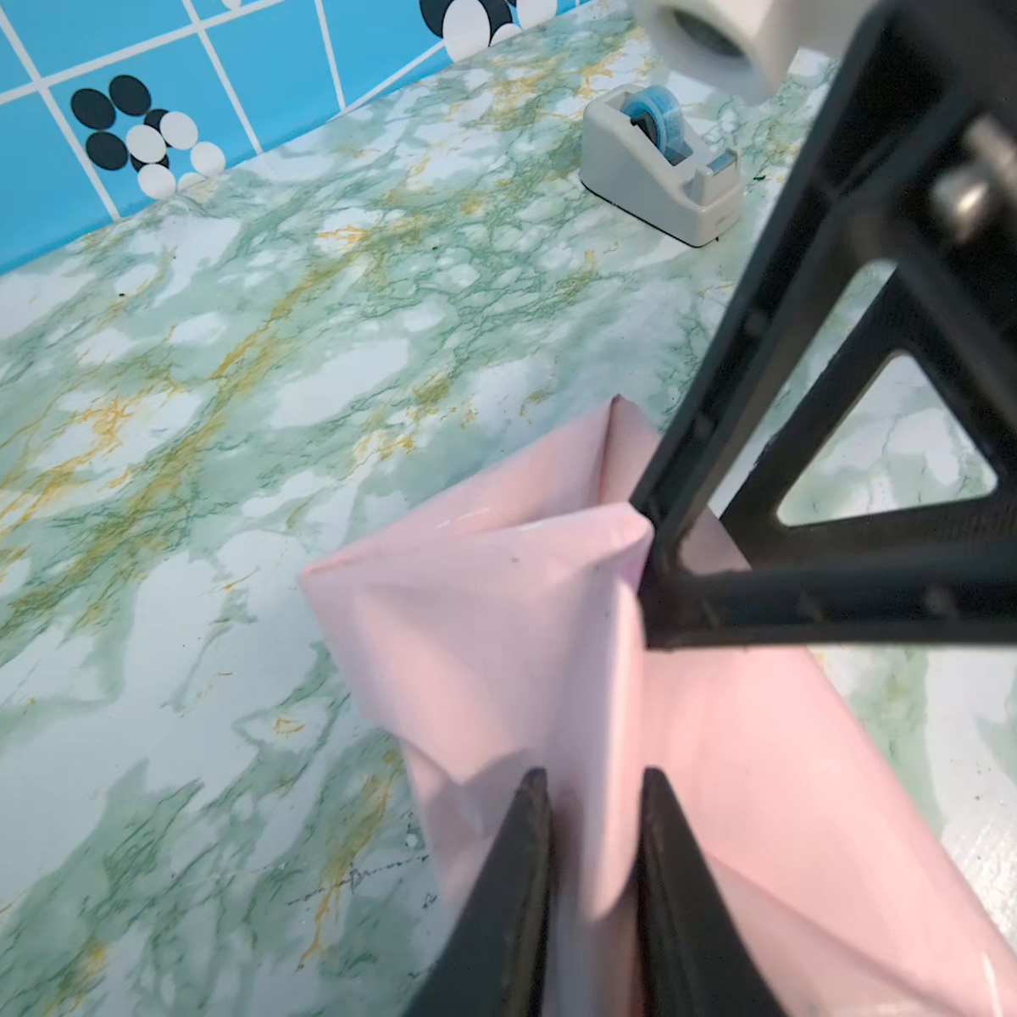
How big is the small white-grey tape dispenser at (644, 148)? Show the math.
Real span ~ 11.8 cm
Edges: (584, 116), (742, 202)
Apparent span = sqrt((742 - 584)**2 + (202 - 116)**2) = 180 px
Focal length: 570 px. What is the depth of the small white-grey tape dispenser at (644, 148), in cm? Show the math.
Distance = focal length * real span / apparent span = 570 * 11.8 / 180 = 37.4 cm
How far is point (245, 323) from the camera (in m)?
0.352
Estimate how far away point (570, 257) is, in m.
0.378
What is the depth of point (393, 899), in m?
0.201
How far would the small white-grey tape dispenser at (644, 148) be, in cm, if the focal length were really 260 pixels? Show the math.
Distance = focal length * real span / apparent span = 260 * 11.8 / 180 = 17.0 cm
